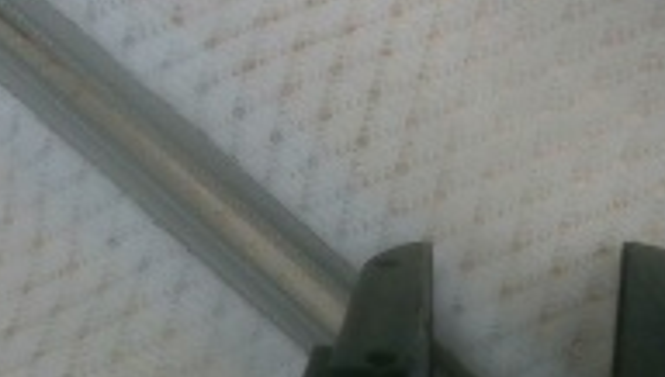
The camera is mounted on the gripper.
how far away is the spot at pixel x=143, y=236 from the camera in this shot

approx. 124 mm

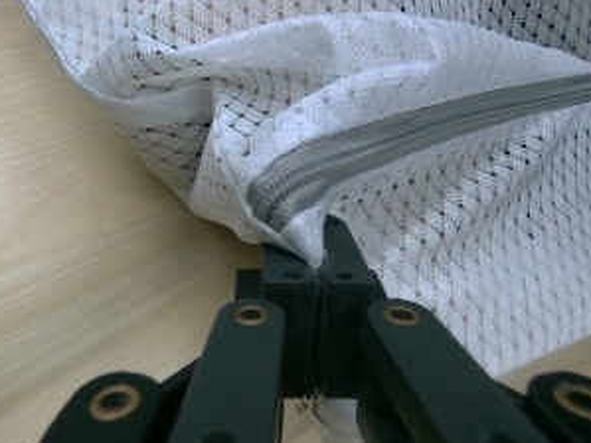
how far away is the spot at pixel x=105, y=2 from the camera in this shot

approx. 161 mm

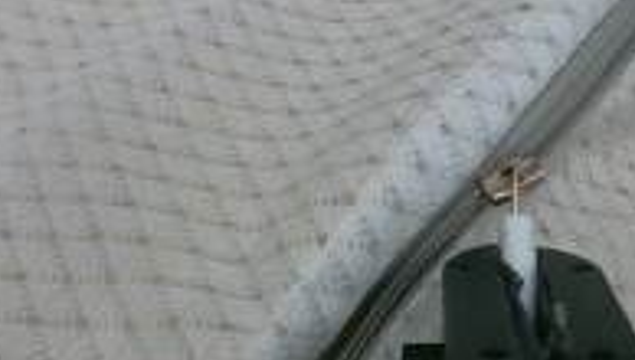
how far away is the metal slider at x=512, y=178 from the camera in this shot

approx. 123 mm

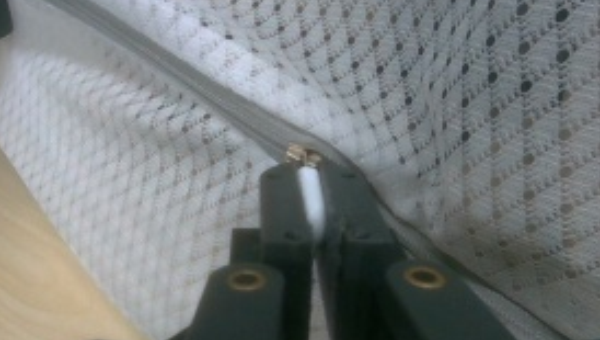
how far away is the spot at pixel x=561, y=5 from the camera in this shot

approx. 97 mm

